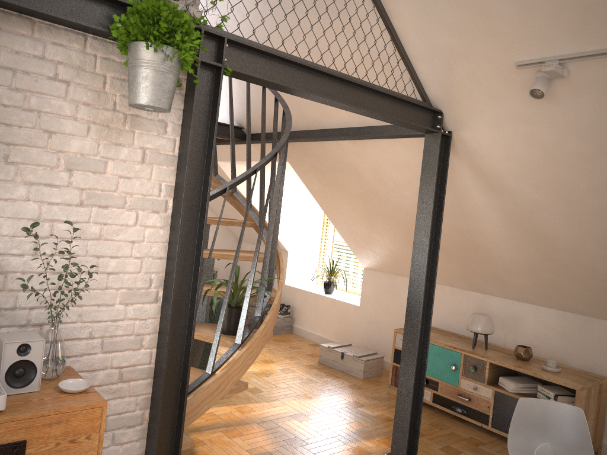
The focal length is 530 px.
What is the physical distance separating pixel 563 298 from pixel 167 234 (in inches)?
138

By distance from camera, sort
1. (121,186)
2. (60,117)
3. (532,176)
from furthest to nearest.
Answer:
(532,176), (121,186), (60,117)

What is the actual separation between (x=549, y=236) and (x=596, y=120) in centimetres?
121

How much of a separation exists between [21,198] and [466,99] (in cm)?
266

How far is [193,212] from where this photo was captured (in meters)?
2.51

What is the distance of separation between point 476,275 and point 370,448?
1942mm

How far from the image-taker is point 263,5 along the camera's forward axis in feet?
12.9

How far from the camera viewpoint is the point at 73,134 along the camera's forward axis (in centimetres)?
217

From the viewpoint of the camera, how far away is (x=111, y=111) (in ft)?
7.43

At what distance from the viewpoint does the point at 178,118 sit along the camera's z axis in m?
2.47

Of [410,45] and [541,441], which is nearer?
[541,441]

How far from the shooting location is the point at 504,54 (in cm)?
302

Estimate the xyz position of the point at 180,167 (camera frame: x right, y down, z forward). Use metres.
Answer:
(-0.57, -0.17, 2.45)

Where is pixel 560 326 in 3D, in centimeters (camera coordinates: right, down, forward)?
(224, 106, 458)

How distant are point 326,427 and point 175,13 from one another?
11.0 feet

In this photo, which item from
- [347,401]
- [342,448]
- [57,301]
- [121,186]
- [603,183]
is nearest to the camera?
[57,301]

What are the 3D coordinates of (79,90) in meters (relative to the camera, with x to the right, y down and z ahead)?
(-0.93, -0.48, 2.18)

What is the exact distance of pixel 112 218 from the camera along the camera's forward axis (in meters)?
2.30

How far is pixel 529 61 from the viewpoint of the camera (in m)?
2.94

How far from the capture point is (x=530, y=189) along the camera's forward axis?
3710mm

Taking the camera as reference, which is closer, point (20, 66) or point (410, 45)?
point (20, 66)

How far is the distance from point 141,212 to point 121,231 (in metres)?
0.13

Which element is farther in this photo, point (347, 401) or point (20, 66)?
point (347, 401)
